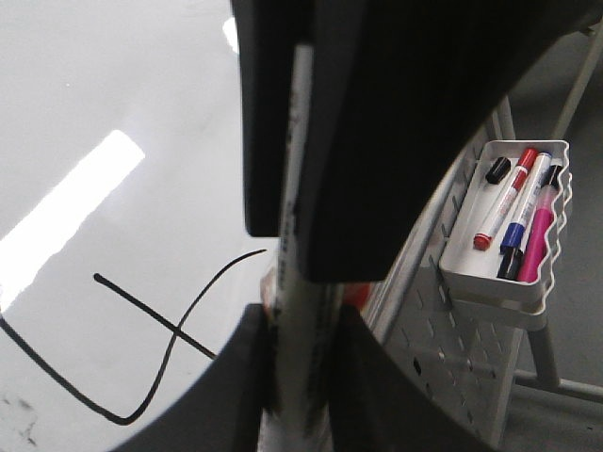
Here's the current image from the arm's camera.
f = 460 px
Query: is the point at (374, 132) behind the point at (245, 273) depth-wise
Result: No.
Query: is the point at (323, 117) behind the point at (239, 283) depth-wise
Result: No.
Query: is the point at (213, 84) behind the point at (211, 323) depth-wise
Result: Yes.
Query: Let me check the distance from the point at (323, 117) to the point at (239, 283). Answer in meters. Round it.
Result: 0.17 m.
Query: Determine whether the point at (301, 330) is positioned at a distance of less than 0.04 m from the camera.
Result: No.
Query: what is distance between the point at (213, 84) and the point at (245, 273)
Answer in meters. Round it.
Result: 0.13 m.
